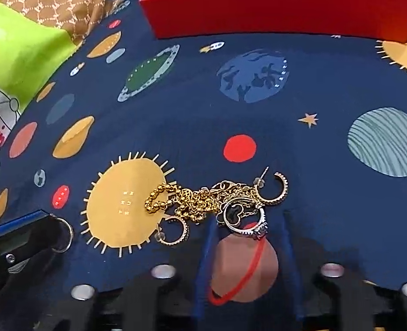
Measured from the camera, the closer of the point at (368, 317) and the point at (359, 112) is the point at (368, 317).
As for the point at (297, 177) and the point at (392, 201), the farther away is the point at (297, 177).
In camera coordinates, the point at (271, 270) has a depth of 115mm.
